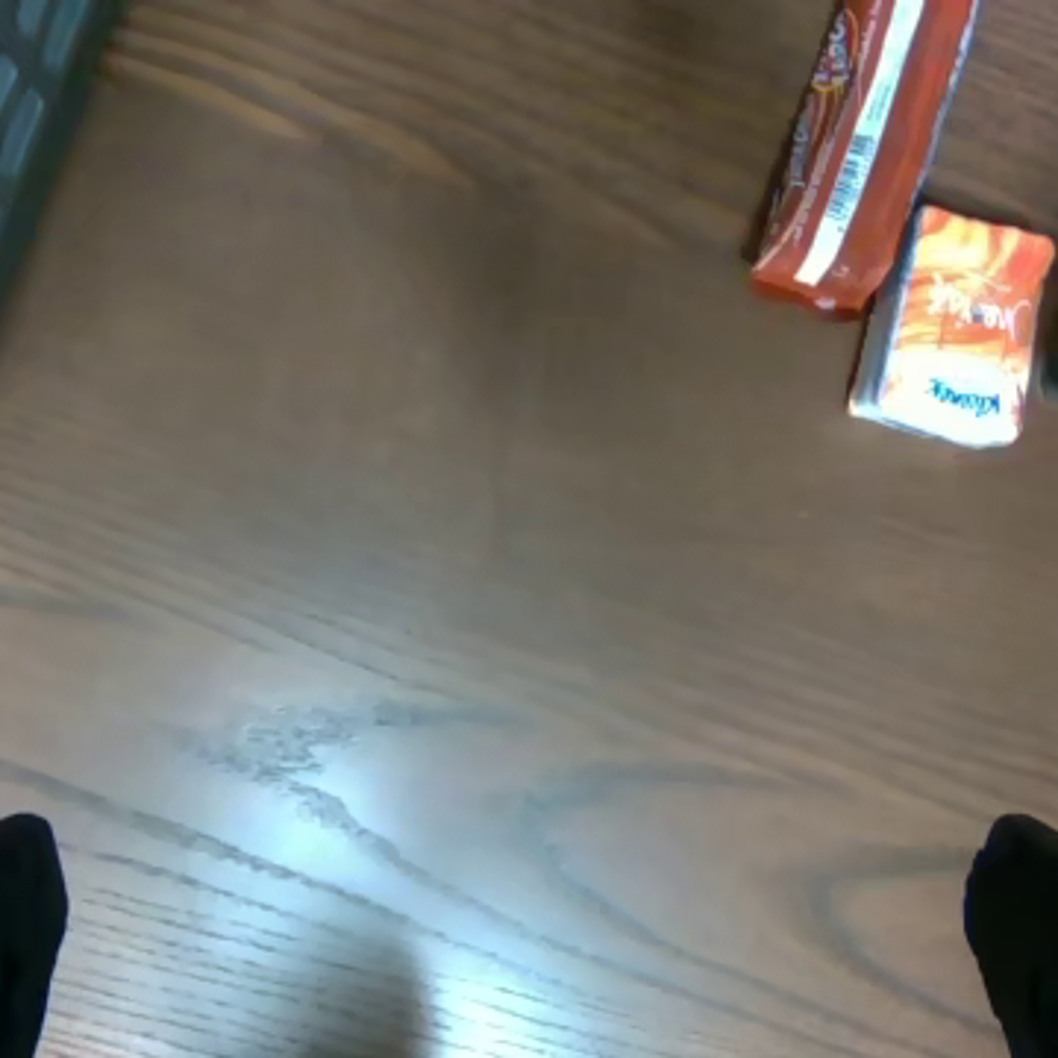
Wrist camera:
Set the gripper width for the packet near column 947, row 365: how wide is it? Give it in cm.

I'd estimate 5.4 centimetres.

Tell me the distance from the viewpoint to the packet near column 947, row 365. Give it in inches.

About 13.1 inches.

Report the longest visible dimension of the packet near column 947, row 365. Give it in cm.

It comes to about 7.5 centimetres.

